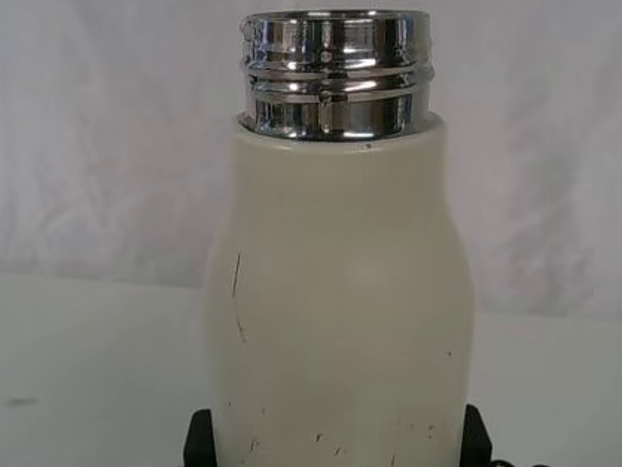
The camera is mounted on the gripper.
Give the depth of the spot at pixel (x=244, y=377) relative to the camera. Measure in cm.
13.7cm
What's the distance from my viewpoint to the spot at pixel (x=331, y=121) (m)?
0.118m
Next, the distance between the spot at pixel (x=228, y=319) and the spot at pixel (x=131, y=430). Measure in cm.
23.7cm
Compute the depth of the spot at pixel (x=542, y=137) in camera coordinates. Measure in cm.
46.7cm
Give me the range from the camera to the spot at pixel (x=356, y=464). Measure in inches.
5.4in
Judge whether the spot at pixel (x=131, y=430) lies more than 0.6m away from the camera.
no
